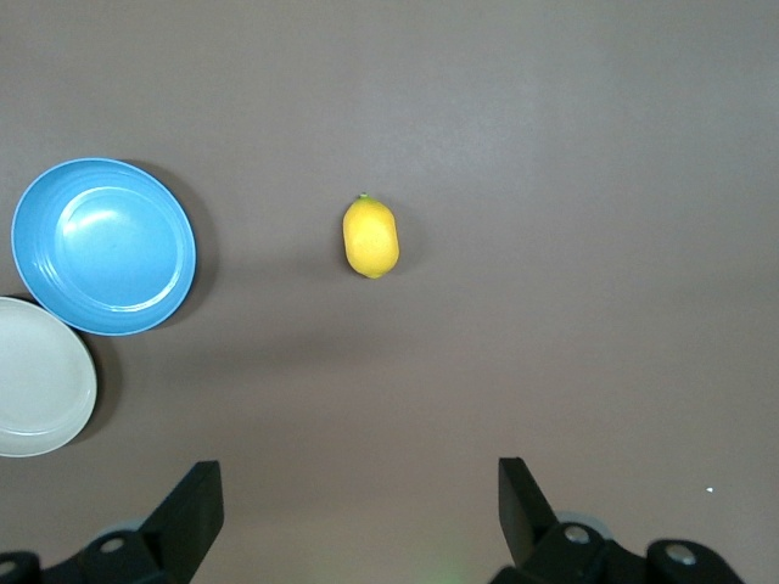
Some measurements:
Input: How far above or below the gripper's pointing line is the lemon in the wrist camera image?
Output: 9.8 cm up
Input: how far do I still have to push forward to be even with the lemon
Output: 34.3 cm
